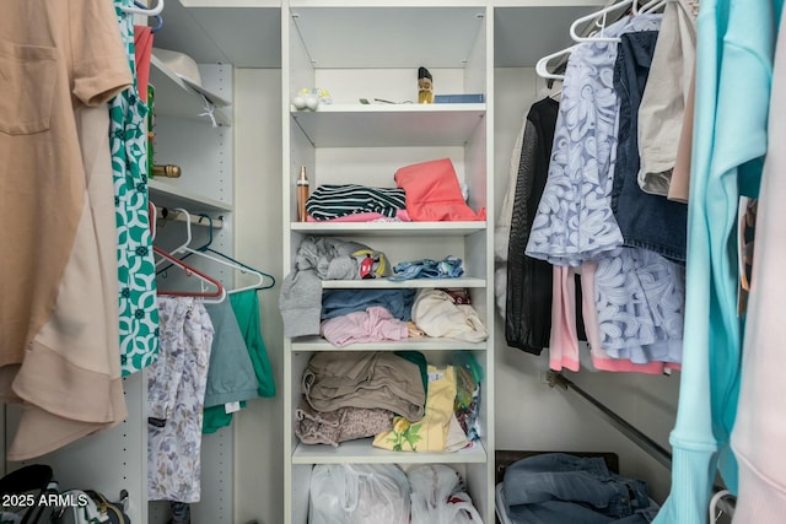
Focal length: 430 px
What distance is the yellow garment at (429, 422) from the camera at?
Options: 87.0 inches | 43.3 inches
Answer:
43.3 inches
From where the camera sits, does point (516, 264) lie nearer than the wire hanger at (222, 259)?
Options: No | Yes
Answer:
Yes
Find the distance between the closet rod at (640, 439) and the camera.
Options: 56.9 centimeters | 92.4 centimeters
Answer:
92.4 centimeters
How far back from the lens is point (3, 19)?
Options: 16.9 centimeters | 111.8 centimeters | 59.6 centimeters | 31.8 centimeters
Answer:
59.6 centimeters
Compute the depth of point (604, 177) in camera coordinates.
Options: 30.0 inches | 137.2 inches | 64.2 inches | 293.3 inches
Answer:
30.0 inches
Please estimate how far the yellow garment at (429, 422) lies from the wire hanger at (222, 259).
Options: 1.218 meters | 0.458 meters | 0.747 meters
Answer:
0.747 meters
